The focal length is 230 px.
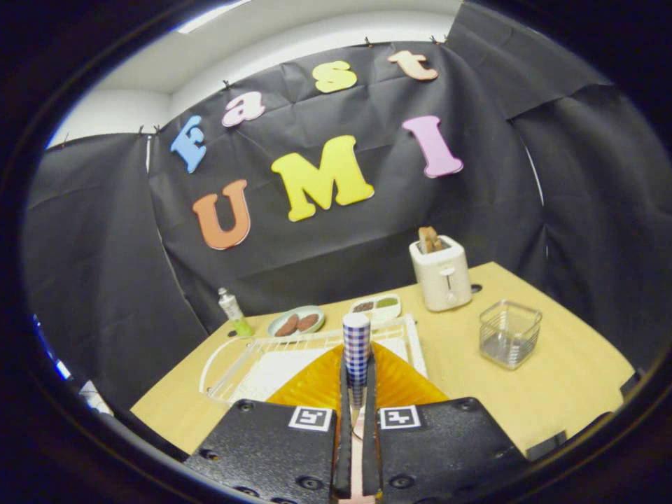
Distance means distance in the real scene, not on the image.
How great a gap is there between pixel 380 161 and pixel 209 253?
865 millimetres

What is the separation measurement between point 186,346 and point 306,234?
0.921 metres

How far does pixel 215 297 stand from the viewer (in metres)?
0.965

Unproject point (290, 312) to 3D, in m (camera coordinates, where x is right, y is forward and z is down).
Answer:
(-0.163, 0.753, 0.240)

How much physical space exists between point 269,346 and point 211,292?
1.946 ft

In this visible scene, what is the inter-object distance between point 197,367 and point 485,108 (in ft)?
5.380

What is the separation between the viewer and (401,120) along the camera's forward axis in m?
0.754

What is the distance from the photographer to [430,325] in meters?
0.482

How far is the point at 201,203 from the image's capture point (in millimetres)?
894

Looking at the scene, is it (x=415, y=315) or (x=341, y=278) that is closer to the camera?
(x=415, y=315)

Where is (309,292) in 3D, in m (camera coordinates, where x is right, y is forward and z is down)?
(-0.109, 0.910, 0.191)

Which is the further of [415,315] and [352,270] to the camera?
[352,270]

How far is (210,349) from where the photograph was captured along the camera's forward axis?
2.128ft

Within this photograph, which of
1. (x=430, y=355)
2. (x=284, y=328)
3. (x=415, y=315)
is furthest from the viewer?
(x=284, y=328)

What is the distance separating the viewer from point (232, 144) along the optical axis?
2.741 ft

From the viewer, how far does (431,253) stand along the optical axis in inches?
22.59

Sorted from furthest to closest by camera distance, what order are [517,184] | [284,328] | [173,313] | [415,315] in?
[173,313] → [517,184] → [284,328] → [415,315]

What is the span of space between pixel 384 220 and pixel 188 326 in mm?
1125

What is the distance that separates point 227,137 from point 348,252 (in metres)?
0.838

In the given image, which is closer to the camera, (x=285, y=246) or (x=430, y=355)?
(x=430, y=355)

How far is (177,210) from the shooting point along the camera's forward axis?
90.9cm

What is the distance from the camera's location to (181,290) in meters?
0.955

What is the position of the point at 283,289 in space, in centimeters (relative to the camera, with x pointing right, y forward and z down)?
(-22.4, 91.9, 17.8)
